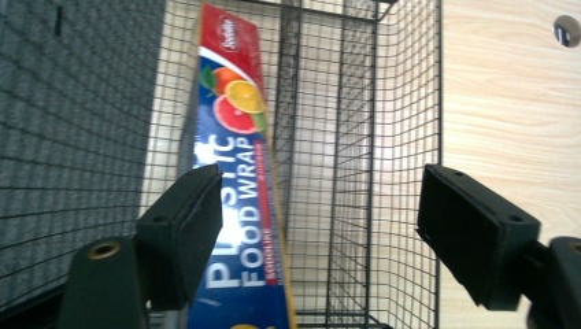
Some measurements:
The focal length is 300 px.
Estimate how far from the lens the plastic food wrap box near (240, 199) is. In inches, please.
6.2
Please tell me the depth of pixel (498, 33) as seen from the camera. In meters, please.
0.402
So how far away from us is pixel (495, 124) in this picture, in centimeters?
38.7
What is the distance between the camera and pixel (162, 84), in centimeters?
31.6
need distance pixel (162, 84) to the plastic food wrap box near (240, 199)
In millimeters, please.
218
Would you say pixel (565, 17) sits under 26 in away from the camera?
yes
